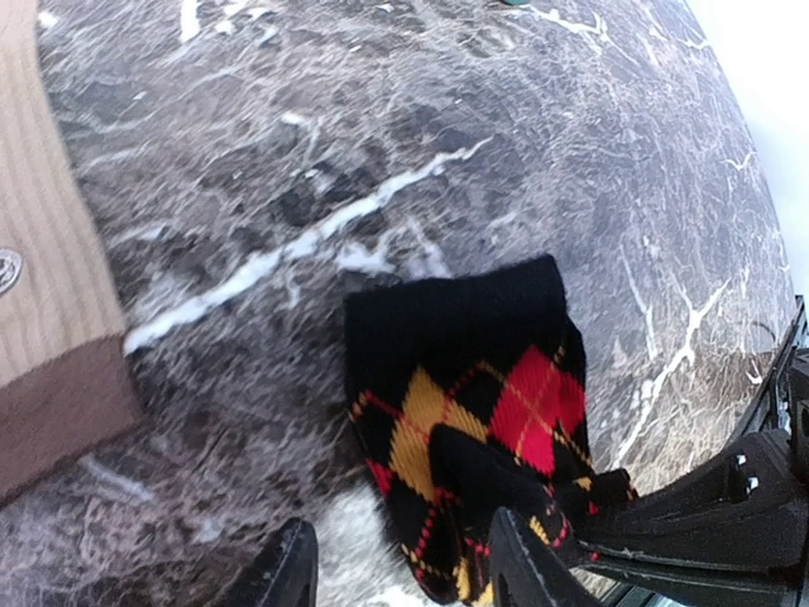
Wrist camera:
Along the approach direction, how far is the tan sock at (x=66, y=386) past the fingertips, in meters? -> 0.012 meters.
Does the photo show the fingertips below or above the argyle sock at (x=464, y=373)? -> Below.
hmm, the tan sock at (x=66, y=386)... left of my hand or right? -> Left.
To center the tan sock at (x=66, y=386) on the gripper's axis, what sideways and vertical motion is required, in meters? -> Left: 0.090 meters, up: 0.030 meters.
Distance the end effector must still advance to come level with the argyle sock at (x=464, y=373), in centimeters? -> 6.3 centimeters.
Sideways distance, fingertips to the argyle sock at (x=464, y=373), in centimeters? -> Right: 2.2 centimeters.
